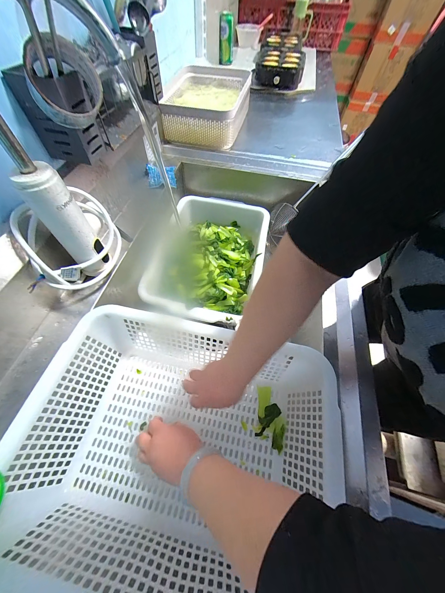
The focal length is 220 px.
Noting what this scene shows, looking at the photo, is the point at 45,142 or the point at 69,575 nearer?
the point at 69,575

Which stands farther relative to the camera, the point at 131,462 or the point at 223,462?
the point at 131,462

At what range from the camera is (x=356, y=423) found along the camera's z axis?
0.31 meters

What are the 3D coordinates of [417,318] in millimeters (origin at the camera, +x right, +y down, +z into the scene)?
(189, 22, 209)

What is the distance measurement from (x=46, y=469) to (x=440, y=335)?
0.55m

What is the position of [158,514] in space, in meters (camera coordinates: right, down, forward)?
(-0.104, 0.350, 0.347)

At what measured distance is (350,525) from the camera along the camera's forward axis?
17.3 centimetres

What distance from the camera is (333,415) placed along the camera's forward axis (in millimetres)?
322

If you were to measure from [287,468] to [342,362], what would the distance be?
0.20 metres

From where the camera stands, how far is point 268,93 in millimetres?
1101

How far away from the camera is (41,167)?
0.949 feet

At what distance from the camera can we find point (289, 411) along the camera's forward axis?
408mm

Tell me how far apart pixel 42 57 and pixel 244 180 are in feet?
1.76

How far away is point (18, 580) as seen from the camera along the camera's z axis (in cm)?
23.4

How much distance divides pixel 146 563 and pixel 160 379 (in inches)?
9.71

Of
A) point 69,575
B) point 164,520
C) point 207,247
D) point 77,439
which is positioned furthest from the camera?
point 207,247

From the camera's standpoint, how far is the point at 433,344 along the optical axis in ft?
0.65

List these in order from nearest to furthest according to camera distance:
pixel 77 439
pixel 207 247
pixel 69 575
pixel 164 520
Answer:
1. pixel 69 575
2. pixel 164 520
3. pixel 77 439
4. pixel 207 247

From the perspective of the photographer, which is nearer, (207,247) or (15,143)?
(15,143)

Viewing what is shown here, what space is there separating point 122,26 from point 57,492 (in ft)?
3.34

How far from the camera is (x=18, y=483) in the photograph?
0.30m

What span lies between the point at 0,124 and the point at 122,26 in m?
0.57

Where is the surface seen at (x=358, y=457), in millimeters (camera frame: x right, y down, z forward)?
(181, 214, 286)
